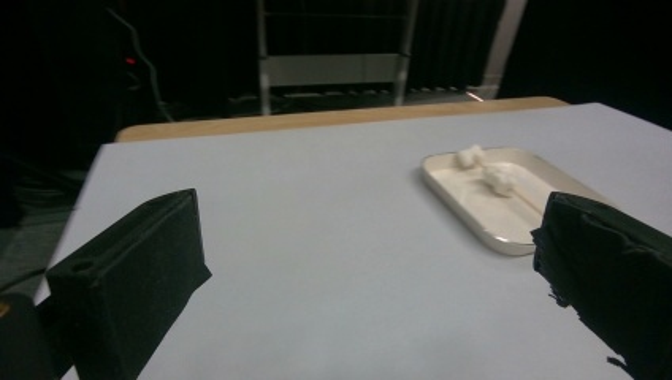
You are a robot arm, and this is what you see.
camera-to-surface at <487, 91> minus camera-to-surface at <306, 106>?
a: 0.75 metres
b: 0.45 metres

b

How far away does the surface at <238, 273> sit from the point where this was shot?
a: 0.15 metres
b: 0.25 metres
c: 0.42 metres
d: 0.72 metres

b

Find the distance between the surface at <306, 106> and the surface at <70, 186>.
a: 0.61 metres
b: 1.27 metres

b

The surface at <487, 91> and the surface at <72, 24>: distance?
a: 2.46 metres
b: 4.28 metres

a

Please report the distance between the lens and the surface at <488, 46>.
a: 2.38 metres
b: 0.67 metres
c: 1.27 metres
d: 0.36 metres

a

